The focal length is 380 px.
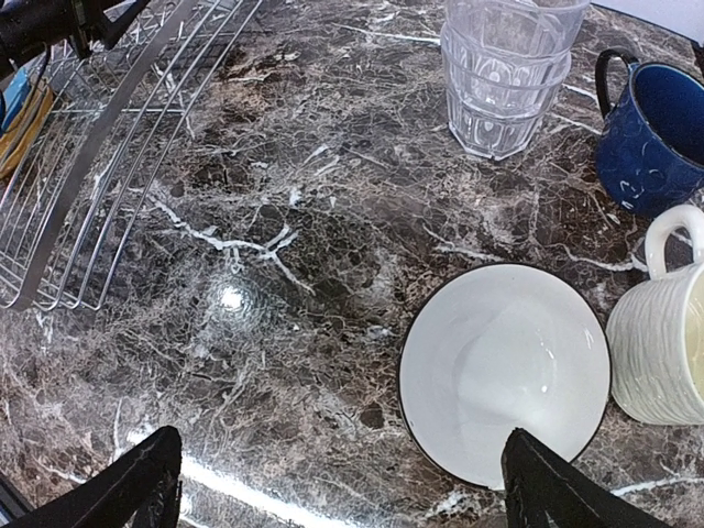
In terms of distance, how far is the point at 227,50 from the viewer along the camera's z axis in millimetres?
361

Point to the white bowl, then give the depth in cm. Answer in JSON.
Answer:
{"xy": [506, 374], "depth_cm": 18.0}

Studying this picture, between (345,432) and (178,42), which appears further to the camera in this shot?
(178,42)

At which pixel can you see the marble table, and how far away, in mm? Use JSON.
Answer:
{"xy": [228, 297], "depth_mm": 271}

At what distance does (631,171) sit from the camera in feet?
0.636

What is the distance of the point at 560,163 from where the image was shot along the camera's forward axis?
0.824 feet

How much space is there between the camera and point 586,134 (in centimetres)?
25.4

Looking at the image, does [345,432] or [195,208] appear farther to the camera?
[195,208]

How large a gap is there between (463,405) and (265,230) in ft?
0.615

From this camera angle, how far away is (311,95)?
31.4 cm

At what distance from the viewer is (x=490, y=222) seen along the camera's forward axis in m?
0.249

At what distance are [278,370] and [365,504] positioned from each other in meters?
0.108

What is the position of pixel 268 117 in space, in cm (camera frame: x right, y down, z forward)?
(-6.5, -13.2, 31.5)

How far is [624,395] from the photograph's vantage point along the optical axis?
0.179 m

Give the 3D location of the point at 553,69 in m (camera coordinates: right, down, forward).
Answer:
(0.119, -0.110, 0.170)

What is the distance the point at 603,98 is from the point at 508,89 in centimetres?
12.4

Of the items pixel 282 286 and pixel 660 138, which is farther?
pixel 282 286

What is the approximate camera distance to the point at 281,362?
0.249 meters

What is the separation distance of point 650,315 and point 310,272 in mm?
220
